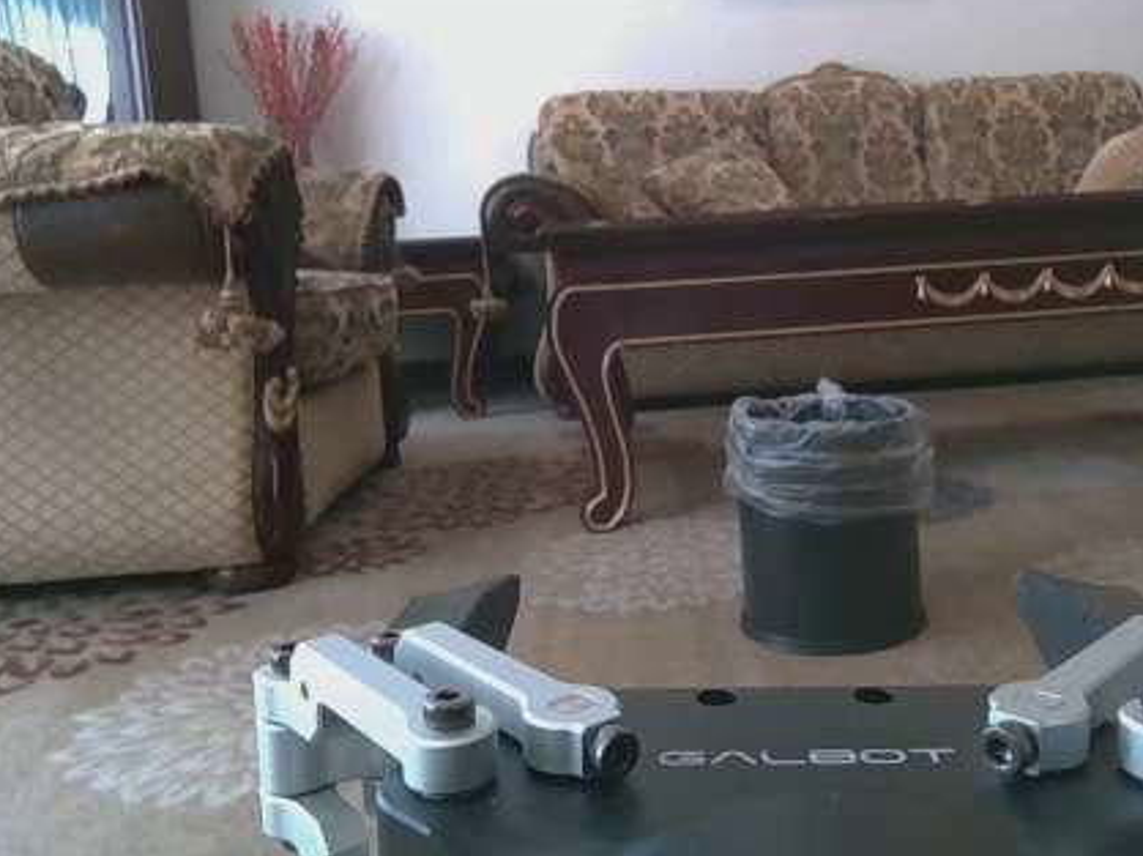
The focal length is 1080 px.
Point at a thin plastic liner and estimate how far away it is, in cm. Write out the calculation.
Position in the image: (829, 455)
Edges: (725, 451), (931, 451)
Span in pixels = 931 - 725 = 206 px
Real span ≈ 23.5 cm
Depth = focal length × real span / span in pixels = 1080 × 23.5 / 206 = 123.2 cm
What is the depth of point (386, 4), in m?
3.640
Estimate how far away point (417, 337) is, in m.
3.368
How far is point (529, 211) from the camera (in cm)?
279.8
